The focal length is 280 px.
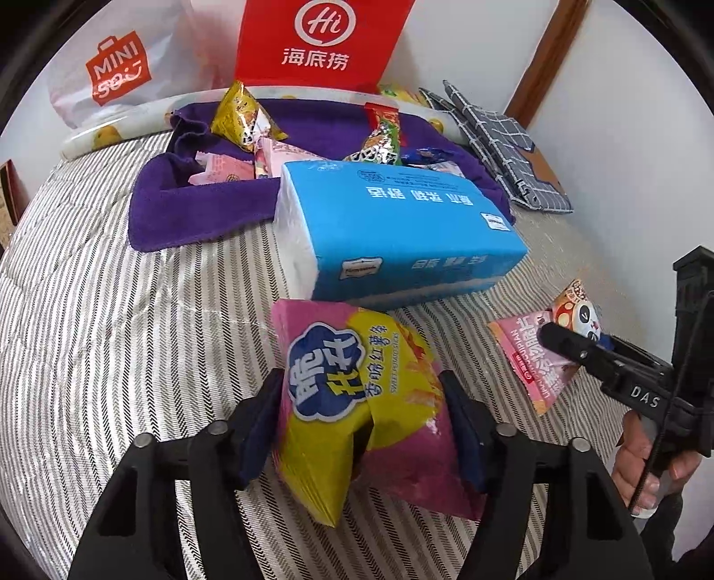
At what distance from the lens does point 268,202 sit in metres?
0.166

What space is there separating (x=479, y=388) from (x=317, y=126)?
335mm

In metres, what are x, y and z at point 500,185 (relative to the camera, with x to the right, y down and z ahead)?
(0.218, -0.188, 0.367)

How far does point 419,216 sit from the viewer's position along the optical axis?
0.451 ft

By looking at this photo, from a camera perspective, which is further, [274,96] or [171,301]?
[274,96]

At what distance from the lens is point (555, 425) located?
0.515 feet

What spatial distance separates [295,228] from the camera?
0.128 metres

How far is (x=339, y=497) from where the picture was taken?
0.074 m

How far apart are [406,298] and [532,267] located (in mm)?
196

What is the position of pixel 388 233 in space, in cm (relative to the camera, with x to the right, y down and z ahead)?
(1.2, -3.2, 12.4)

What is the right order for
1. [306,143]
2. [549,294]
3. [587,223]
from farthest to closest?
1. [587,223]
2. [306,143]
3. [549,294]

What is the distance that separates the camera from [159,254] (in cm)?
14.7

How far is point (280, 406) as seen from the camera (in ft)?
0.299

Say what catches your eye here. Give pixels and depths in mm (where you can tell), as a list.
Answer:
- sweet-potato packet [357,401]: 82 mm
- striped bed [112,312]

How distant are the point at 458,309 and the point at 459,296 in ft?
0.041

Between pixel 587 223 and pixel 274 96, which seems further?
pixel 587 223

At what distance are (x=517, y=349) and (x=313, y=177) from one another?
174 millimetres

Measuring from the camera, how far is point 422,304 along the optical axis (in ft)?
0.597
